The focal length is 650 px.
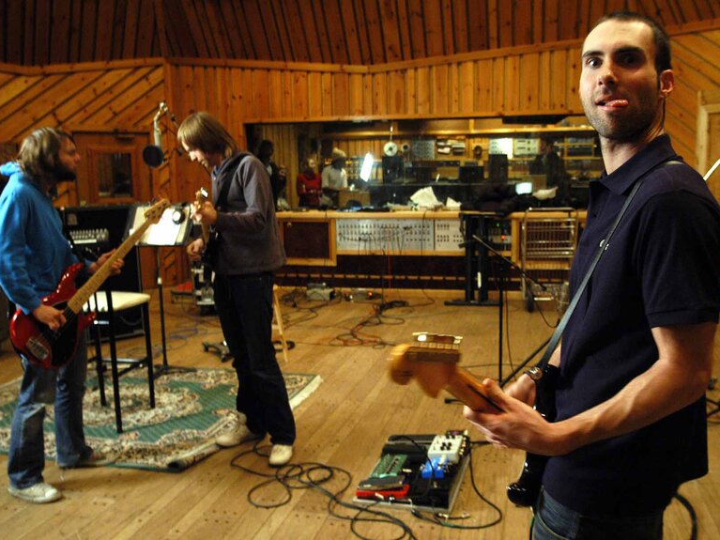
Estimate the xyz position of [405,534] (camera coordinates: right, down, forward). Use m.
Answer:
(0.20, 1.13, 2.77)

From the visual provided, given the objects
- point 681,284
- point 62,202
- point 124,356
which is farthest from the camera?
point 62,202

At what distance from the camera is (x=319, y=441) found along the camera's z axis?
148 inches

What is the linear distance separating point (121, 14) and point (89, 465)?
7.14 m

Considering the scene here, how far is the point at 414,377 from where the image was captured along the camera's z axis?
1229 millimetres

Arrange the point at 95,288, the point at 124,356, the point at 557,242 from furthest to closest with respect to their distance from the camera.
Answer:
the point at 557,242
the point at 124,356
the point at 95,288

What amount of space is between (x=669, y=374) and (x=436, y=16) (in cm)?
826

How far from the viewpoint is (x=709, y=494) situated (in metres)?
3.05

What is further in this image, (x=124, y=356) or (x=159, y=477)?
(x=124, y=356)

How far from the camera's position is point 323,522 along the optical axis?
114 inches

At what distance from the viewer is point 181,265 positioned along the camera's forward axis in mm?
9240

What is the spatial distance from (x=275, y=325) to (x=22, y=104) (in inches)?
213

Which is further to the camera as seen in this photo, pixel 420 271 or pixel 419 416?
pixel 420 271

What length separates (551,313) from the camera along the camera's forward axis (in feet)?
22.6

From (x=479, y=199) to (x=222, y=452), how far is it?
471 cm

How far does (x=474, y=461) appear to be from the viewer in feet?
11.3

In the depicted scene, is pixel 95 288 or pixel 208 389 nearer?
pixel 95 288

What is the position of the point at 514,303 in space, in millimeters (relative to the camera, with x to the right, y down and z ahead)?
(1757, 383, 7345)

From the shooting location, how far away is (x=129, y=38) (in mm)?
8877

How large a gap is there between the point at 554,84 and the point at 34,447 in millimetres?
7362

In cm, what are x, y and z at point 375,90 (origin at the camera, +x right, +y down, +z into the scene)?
(22, -257, 931)

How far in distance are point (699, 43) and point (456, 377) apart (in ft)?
25.0

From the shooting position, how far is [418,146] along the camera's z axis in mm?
8315
